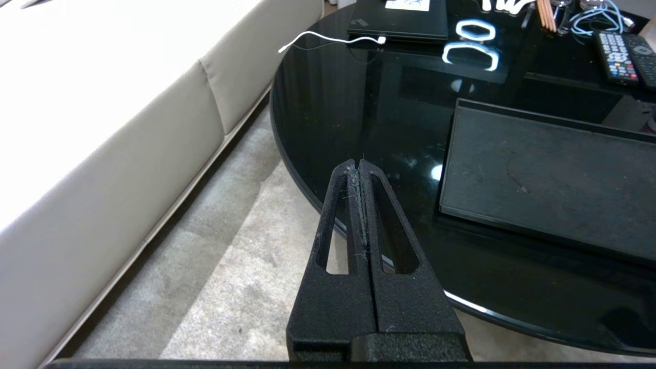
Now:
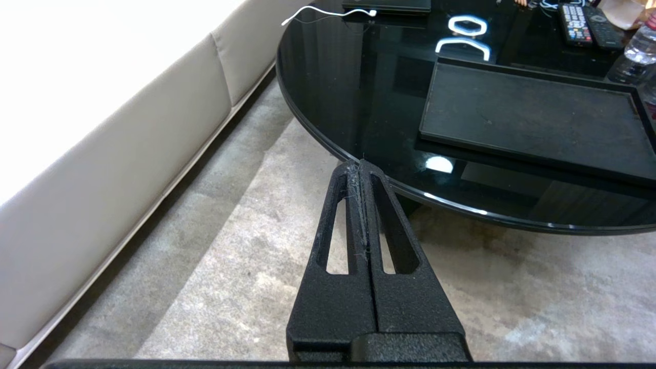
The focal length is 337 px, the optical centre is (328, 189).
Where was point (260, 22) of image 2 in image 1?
[256, 43]
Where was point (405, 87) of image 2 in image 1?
[420, 138]
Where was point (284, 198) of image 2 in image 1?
[281, 238]
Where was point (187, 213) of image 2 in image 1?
[174, 255]
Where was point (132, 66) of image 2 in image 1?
[108, 103]
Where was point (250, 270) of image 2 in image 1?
[241, 326]
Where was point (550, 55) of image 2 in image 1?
[587, 95]
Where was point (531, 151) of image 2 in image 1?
[578, 233]
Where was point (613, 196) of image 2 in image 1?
out of view
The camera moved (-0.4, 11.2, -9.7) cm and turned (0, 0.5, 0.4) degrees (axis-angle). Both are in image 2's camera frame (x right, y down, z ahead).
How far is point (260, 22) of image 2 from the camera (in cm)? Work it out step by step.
Match in image 1: (256, 43)
Lens distortion: small
Without the rotation = (256, 43) rotated by (0, -0.5, -0.4) degrees = (252, 43)
Parallax in y = 43 − 22 = 21 px
Pixels from centre = 43 − 189 = -146 px
Depth = (focal length × move down − pixels from centre × move ahead) ÷ parallax = (337 × 11.2 − (-146) × (-9.7)) ÷ 21 = (3774.4 − 1416.2) ÷ 21 = 2358.2 ÷ 21 = 112.3 cm
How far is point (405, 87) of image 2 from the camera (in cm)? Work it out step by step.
Match in image 1: (420, 138)
Lens distortion: small
Without the rotation = (420, 138) rotated by (0, -0.5, -0.4) degrees = (416, 137)
Parallax in y = 137 − 87 = 50 px
Pixels from centre = 137 − 189 = -52 px
Depth = (focal length × move down − pixels from centre × move ahead) ÷ parallax = (337 × 11.2 − (-52) × (-9.7)) ÷ 50 = (3774.4 − 504.4) ÷ 50 = 3270 ÷ 50 = 65.4 cm
